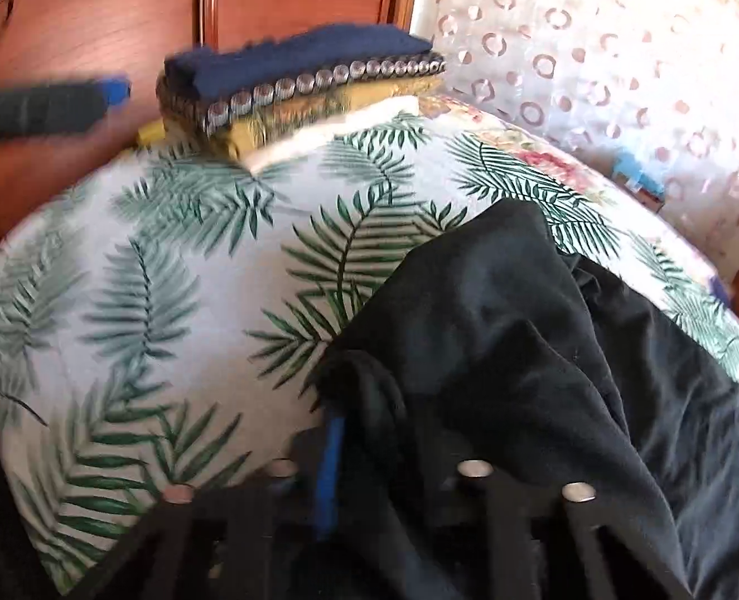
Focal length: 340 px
| depth diff the surface at column 429, row 27 - the surface at column 531, row 64 | 0.7 ft |
| camera range to the surface at column 479, row 95 | 5.5 ft |
| the surface at column 516, row 100 distance from viewpoint | 5.1 ft |
| the surface at column 238, row 42 distance from the surface at column 565, row 63 | 5.0 ft |
| the surface at column 467, row 91 distance from the surface at column 516, row 100 | 1.0 ft |
| the surface at column 565, row 63 depth value | 4.1 ft |
